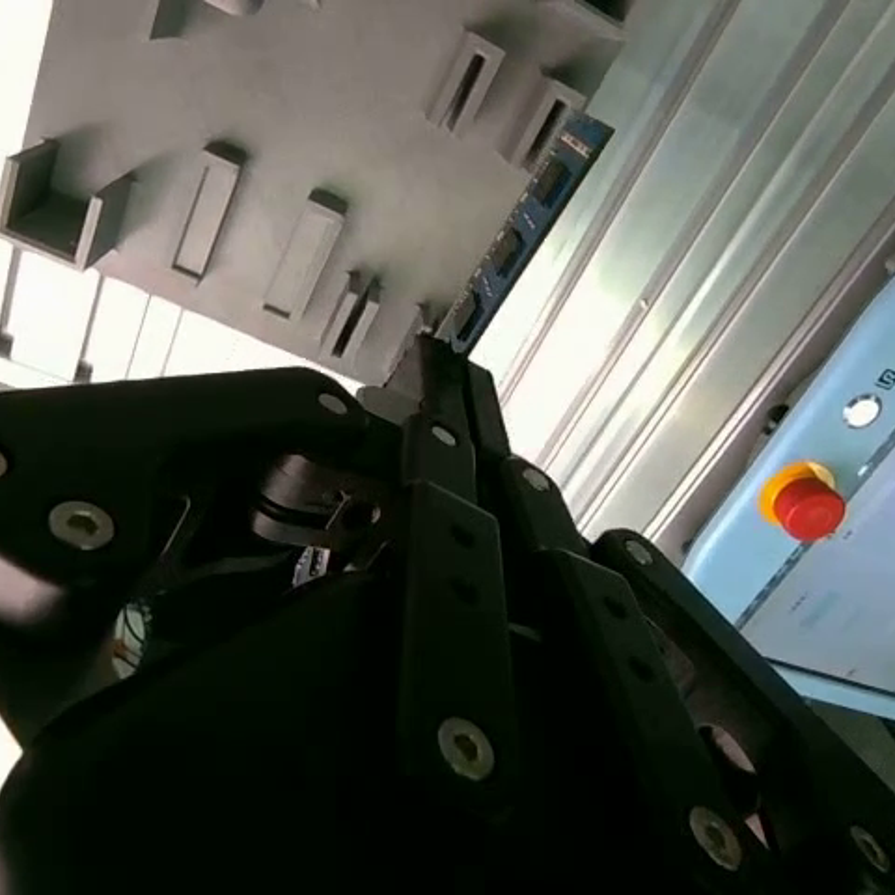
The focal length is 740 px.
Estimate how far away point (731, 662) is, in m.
0.106
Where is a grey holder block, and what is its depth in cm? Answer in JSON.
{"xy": [459, 97], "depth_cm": 28.4}
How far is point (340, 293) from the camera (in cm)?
34.2
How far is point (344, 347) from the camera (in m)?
0.340
